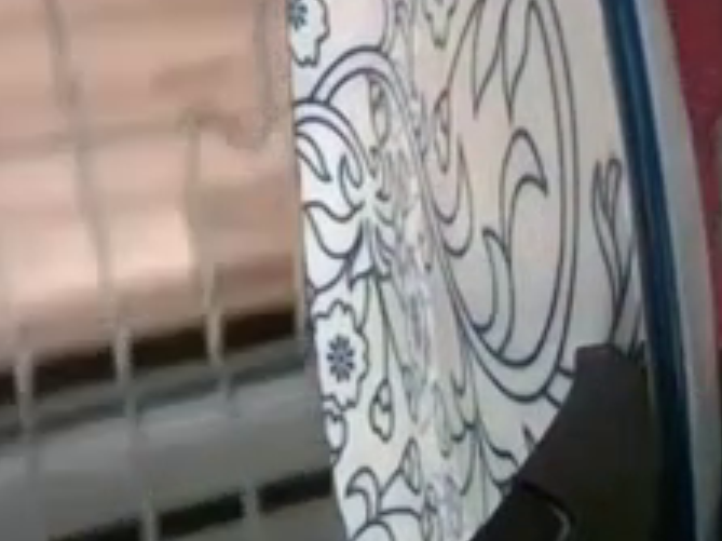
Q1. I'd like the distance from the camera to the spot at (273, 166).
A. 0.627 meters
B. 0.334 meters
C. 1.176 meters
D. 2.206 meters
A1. B. 0.334 meters

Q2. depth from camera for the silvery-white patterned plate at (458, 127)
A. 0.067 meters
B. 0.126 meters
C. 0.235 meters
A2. B. 0.126 meters

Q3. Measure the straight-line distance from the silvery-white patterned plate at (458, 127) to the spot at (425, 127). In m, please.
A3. 0.010 meters

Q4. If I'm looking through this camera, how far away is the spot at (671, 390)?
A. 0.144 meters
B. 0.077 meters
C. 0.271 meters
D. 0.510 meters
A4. B. 0.077 meters

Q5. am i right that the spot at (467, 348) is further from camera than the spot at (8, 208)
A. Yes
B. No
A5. B. No

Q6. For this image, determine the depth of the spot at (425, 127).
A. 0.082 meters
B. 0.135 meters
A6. B. 0.135 meters

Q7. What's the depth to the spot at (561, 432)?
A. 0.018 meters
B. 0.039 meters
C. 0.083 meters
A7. C. 0.083 meters

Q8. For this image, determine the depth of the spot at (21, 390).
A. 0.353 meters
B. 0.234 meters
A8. A. 0.353 meters

